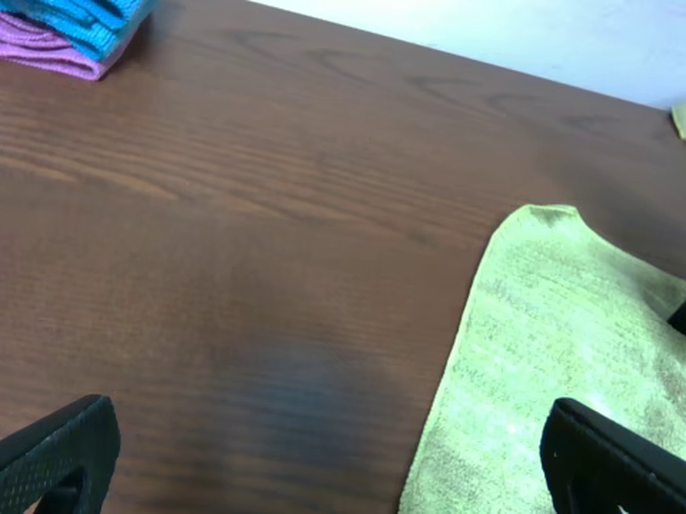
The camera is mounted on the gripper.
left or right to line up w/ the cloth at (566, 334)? The answer is right.
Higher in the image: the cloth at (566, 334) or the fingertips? In the image, the cloth at (566, 334) appears higher than the fingertips.
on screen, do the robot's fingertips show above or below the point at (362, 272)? The robot's fingertips appear below the point at (362, 272) in the image.
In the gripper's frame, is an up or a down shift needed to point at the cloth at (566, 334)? It's down in the gripper's frame.
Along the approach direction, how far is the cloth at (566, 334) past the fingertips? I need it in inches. Something like 7.3 inches.
